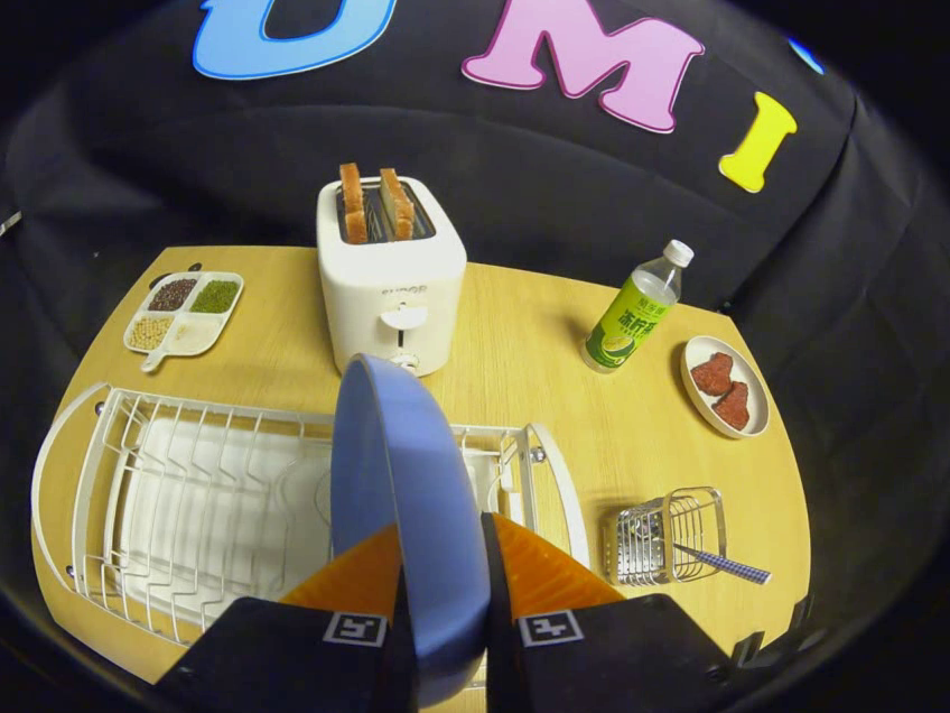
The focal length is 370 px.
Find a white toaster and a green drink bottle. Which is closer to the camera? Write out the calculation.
White toaster: pixel (390, 280), depth ≈ 25.6 cm
Green drink bottle: pixel (632, 312), depth ≈ 36.4 cm
Compare the depths: 25.6 < 36.4
Closer: white toaster
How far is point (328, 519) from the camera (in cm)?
27.1
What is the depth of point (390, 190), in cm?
29.5
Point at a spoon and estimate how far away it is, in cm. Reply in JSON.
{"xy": [723, 563], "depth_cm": 21.1}
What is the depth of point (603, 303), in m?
0.540
